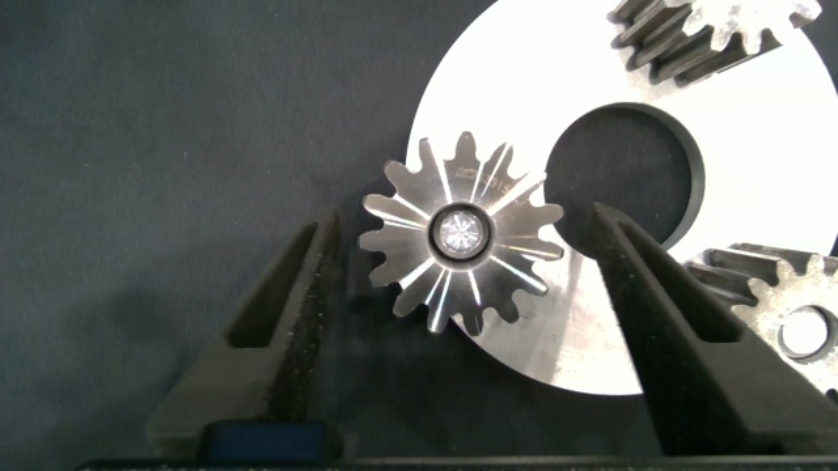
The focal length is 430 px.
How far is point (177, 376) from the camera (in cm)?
14.8
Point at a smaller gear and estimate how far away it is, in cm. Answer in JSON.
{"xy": [694, 37], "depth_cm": 10.7}
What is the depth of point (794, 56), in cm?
12.6
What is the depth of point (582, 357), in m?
0.140
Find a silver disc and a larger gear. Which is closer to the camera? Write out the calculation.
Silver disc: pixel (530, 71), depth ≈ 12.9 cm
Larger gear: pixel (458, 241), depth ≈ 10.7 cm
Depths: 10.7 < 12.9
Closer: larger gear
